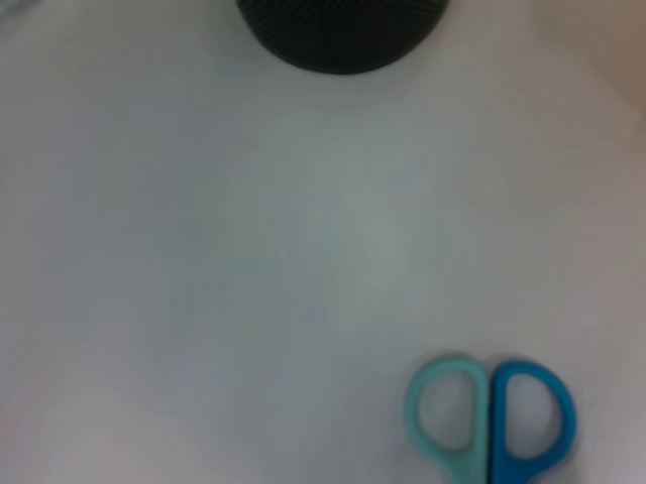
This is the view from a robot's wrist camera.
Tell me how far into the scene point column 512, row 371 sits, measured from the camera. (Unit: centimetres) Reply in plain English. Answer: 19.5 centimeters from the camera.
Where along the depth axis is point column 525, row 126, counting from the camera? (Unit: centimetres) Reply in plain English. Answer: The camera is 20.6 centimeters from point column 525, row 126.
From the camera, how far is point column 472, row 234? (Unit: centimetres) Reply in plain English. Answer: About 20.4 centimeters.
